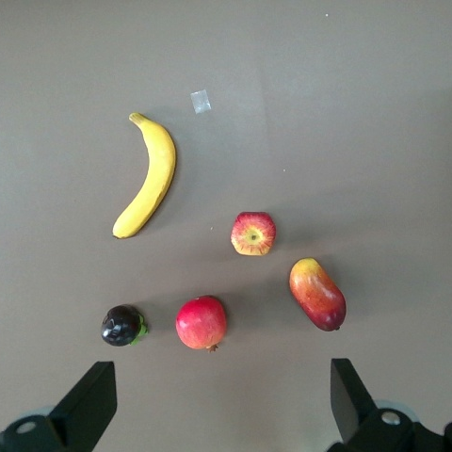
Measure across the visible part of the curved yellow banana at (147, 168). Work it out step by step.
Physical size ≈ 15.9 cm
Opposite edges: (139, 229), (154, 123)
Size in pixels = √((154 - 139)² + (229 - 123)²) = 107 px
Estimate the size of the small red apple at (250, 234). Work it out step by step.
Physical size ≈ 6.3 cm
Opposite edges: (231, 234), (275, 234)
Size in pixels = 275 - 231 = 44 px
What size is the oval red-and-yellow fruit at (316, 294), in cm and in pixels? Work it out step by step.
Physical size ≈ 11.5 cm
Opposite edges: (294, 264), (340, 325)
Size in pixels = √((340 - 294)² + (325 - 264)²) = 76 px
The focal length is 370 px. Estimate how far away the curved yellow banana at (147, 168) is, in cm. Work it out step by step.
Depth = focal length × physical size / size in pixels = 370 × 15.9 / 107 = 55.0 cm
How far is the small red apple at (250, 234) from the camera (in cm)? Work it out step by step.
Depth = focal length × physical size / size in pixels = 370 × 6.3 / 44 = 53.0 cm
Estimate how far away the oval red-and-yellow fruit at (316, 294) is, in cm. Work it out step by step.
Depth = focal length × physical size / size in pixels = 370 × 11.5 / 76 = 56.0 cm
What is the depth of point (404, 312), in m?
0.593
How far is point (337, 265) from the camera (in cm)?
58.1
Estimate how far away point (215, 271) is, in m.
0.590
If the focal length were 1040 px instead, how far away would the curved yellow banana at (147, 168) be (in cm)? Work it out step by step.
Depth = focal length × physical size / size in pixels = 1040 × 15.9 / 107 = 154.5 cm
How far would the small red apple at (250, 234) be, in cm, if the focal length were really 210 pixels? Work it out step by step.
Depth = focal length × physical size / size in pixels = 210 × 6.3 / 44 = 30.1 cm
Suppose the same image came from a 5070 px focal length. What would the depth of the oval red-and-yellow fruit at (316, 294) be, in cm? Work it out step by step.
Depth = focal length × physical size / size in pixels = 5070 × 11.5 / 76 = 767.2 cm
